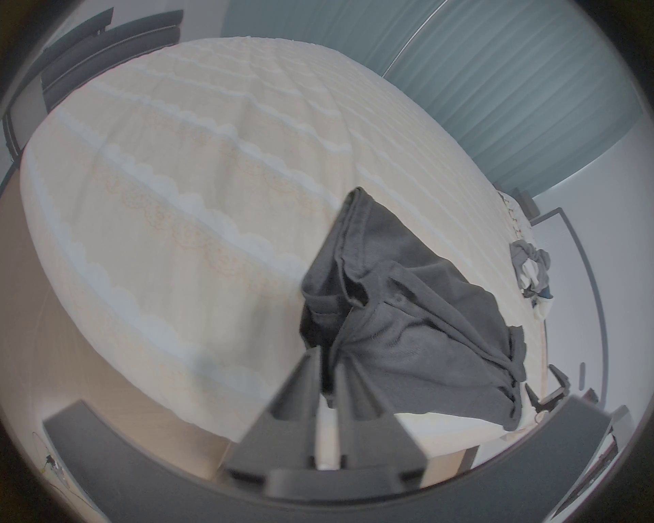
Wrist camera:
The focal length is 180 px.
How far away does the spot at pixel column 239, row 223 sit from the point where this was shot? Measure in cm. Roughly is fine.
11 cm
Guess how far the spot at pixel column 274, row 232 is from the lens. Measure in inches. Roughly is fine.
5 in
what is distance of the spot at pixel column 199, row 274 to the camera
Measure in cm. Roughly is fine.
9 cm
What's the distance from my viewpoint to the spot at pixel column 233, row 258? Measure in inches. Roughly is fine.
4 in
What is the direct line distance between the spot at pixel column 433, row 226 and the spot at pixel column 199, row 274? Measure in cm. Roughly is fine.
26 cm
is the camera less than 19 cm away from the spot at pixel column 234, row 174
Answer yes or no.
Yes
